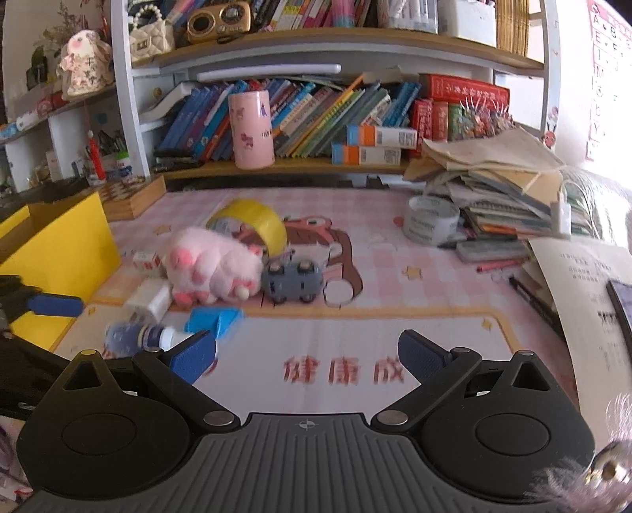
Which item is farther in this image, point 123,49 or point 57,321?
point 123,49

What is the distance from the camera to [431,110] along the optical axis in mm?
551

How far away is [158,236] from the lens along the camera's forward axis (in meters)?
0.443

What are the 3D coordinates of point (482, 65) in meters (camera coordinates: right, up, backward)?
(0.418, 0.466, -0.485)

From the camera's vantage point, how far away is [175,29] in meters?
0.459

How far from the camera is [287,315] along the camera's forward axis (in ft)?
0.951

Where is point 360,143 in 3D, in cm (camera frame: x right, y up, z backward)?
(10.9, 24.0, -55.2)

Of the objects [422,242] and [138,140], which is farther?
[138,140]

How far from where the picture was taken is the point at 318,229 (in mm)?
434

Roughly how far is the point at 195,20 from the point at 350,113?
395 mm

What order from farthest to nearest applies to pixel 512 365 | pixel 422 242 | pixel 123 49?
1. pixel 123 49
2. pixel 422 242
3. pixel 512 365

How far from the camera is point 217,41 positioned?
0.431 metres

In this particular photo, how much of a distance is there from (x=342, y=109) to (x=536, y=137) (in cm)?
43.5

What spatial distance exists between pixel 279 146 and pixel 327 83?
0.181 m

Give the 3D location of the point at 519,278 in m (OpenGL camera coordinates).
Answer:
(0.276, -0.021, -0.308)

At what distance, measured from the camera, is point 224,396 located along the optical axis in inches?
8.42

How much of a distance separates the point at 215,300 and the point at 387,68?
0.617 metres

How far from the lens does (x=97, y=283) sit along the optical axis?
33.0 cm

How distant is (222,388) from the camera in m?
0.220

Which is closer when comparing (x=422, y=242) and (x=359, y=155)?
(x=422, y=242)

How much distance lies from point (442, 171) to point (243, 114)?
0.385 m

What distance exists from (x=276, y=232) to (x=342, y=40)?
464mm

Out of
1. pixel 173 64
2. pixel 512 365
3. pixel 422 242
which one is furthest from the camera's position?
pixel 173 64
